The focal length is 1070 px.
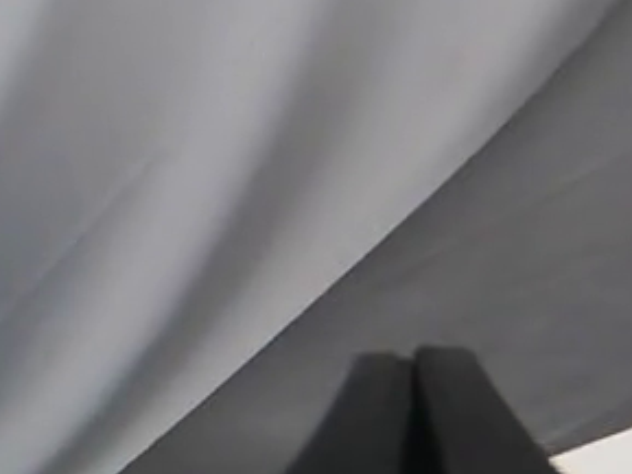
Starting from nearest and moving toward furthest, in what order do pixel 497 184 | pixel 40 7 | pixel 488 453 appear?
pixel 488 453, pixel 40 7, pixel 497 184

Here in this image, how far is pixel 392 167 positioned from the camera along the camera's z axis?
3.098 feet

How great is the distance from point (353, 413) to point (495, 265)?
925 mm

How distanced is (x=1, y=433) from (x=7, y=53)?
1.361 feet

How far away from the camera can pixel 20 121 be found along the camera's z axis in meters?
0.897

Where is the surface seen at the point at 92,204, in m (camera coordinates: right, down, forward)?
(-0.193, -0.029, 0.957)

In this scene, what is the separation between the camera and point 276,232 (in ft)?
3.205

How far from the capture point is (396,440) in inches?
3.69

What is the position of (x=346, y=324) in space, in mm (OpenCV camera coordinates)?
(30, 83, 1030)

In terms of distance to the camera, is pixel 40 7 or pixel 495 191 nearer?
pixel 40 7

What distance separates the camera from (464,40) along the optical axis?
2.874 ft

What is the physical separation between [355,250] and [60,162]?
271 millimetres

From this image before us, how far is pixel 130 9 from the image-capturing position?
845 millimetres

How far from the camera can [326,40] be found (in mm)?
862

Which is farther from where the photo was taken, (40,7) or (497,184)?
(497,184)

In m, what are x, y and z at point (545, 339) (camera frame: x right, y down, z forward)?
(0.225, 0.101, 1.048)

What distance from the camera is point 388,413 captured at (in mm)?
98

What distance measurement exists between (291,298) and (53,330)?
0.222 metres

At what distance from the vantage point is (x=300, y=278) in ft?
3.316

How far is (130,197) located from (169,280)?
0.279ft

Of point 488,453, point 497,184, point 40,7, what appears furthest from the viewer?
point 497,184

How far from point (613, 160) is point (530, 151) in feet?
0.259
